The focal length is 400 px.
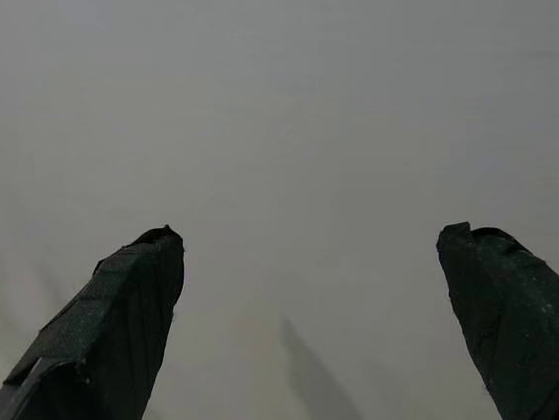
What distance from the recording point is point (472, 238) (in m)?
0.09

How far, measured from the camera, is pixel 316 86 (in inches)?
6.53

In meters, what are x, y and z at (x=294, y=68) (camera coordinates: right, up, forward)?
(0.006, 0.060, 0.166)

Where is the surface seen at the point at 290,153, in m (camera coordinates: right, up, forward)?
(0.005, 0.025, 0.177)

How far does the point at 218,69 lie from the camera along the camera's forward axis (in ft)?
0.57

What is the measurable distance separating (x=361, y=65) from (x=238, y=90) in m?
0.05

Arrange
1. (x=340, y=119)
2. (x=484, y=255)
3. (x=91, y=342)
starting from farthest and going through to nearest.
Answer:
(x=340, y=119)
(x=484, y=255)
(x=91, y=342)

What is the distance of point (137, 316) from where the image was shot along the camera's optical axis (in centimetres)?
7.5

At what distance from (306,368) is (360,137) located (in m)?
0.12

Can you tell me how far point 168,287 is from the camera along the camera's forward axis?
0.10 meters

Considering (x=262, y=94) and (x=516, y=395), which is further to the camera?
(x=262, y=94)

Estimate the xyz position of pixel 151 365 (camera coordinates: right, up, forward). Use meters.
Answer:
(-0.027, -0.033, 0.084)

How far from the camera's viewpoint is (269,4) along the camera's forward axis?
0.527 ft

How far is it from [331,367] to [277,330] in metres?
0.03

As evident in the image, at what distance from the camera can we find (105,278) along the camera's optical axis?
0.241ft

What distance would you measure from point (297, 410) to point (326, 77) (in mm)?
161

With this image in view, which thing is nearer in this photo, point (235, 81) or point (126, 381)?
point (126, 381)

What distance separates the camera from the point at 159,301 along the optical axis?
89 millimetres

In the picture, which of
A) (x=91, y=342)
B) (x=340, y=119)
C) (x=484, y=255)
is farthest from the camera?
(x=340, y=119)

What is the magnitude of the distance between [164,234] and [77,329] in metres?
0.04

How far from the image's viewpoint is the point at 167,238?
9.8 cm

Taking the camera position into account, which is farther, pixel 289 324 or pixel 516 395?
pixel 289 324

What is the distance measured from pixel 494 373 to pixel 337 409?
13.1 cm
